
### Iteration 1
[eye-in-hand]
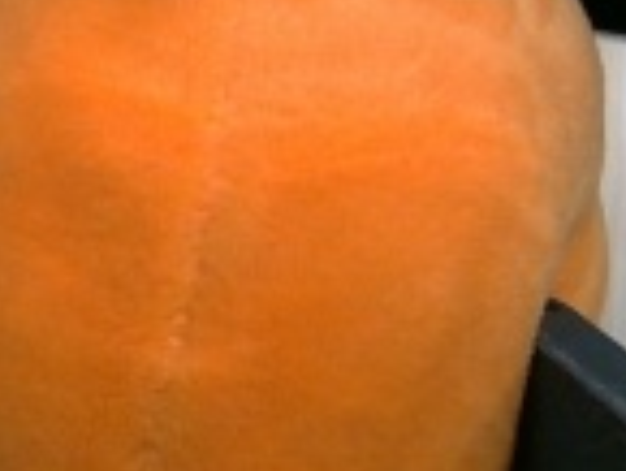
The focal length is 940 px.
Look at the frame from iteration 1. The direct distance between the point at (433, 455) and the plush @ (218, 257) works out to 23 mm.

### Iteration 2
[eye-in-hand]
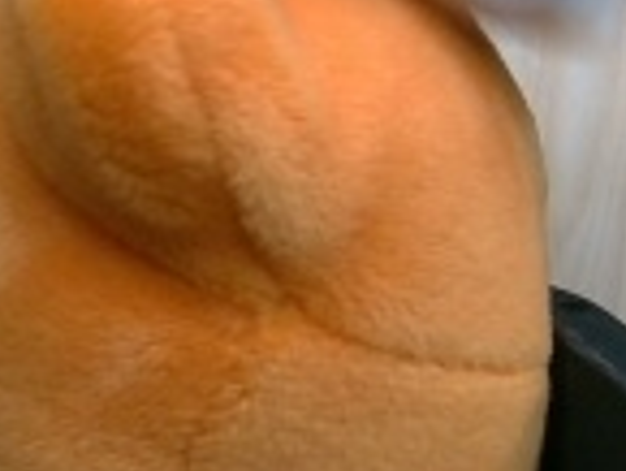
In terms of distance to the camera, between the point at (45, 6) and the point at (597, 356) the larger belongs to the point at (597, 356).
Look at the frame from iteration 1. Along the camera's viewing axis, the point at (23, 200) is 69 mm out.
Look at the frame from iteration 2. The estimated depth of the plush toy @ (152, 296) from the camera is 66 mm.
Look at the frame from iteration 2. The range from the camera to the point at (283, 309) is 66 mm.
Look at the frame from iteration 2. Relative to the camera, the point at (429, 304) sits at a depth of 70 mm.
